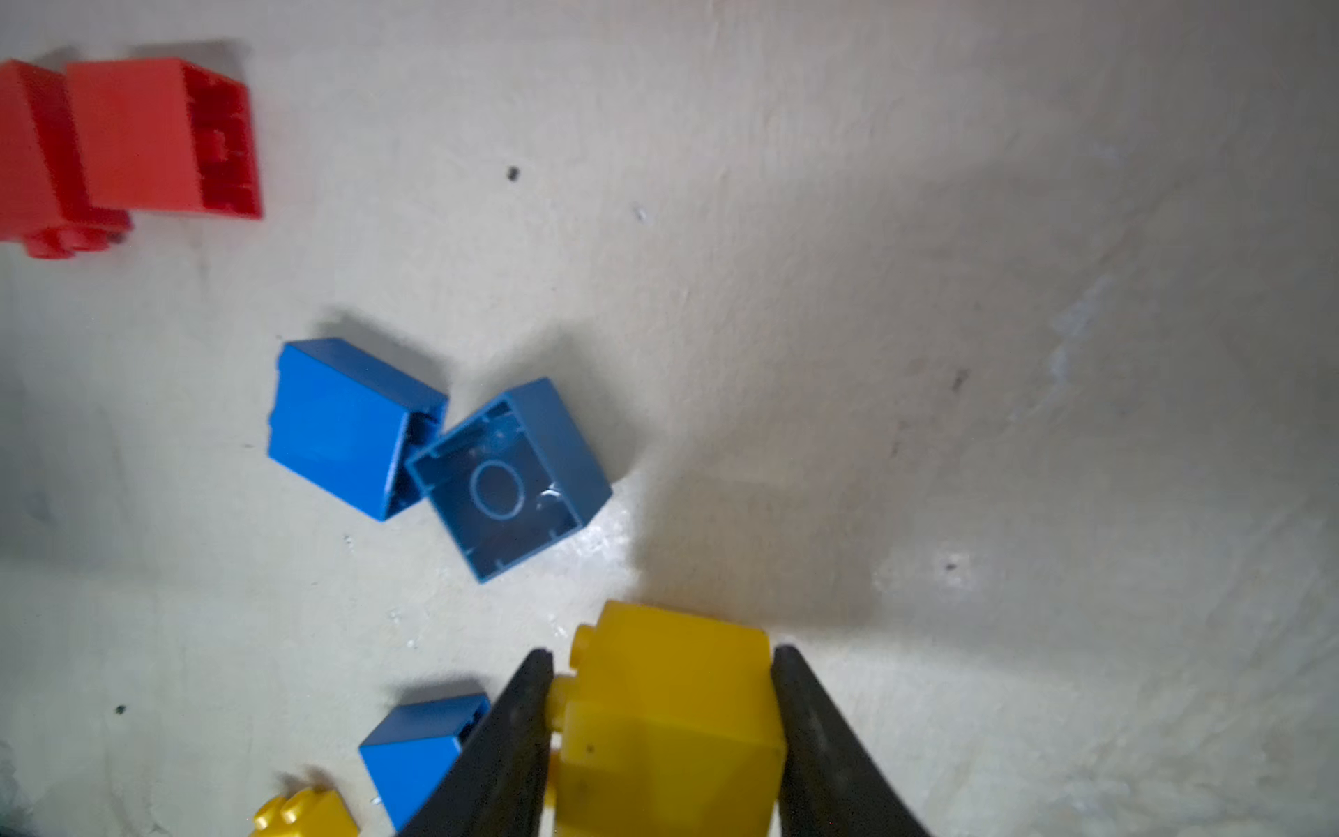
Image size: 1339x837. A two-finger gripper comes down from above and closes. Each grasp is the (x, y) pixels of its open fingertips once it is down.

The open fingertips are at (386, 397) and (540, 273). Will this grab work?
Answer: No

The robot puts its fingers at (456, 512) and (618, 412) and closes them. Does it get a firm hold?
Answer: Yes

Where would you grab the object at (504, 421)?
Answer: [[409, 430], [665, 513]]

